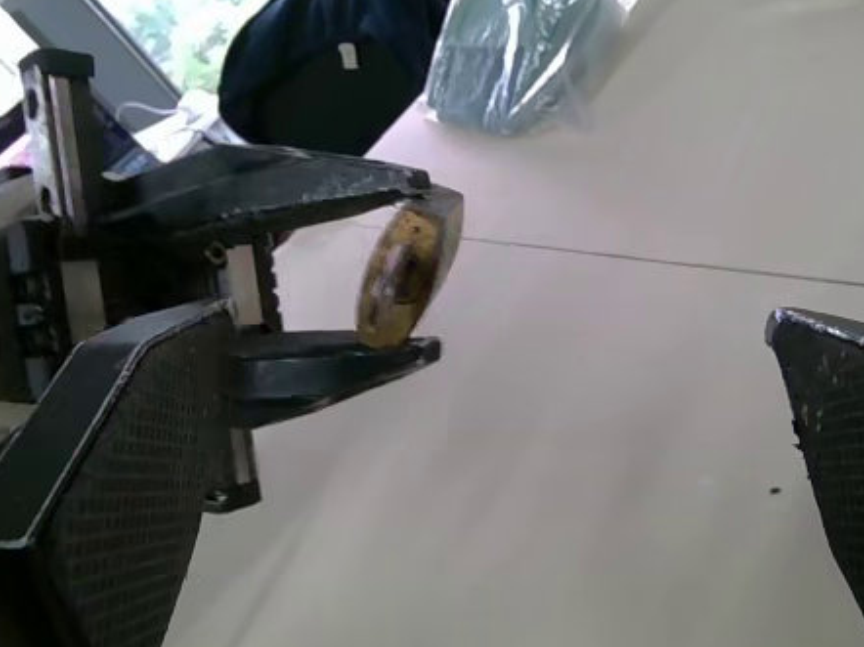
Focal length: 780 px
Measured end to end, the padlock located at 405,270 is approximately 1.2 in.
The width across the padlock located at 405,270 works out to 0.5 in.
The padlock located at 405,270 is at a depth of 5.0 in.
